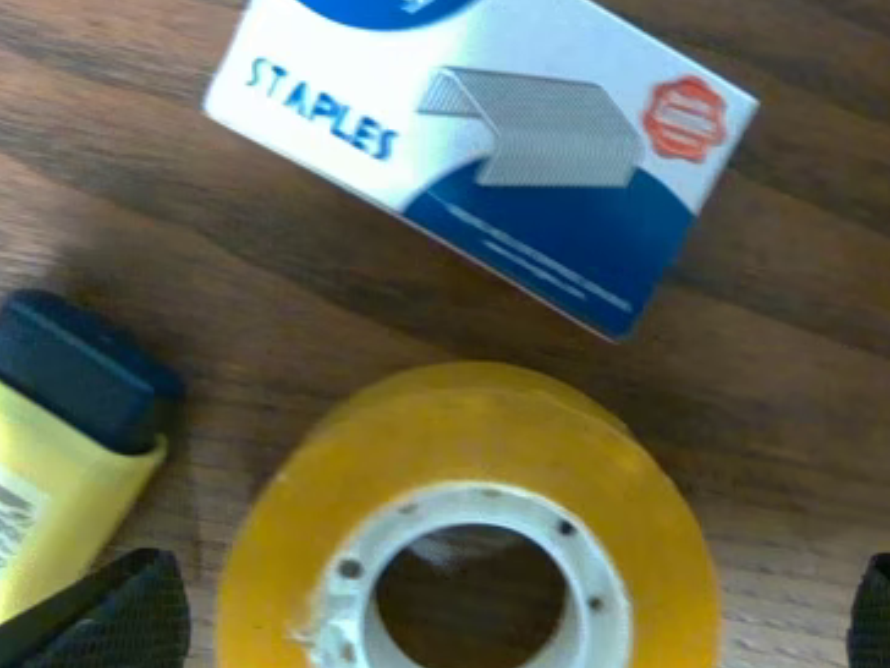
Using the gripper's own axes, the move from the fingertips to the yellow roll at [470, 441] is 3mm to the left, 24mm up and 2mm back.
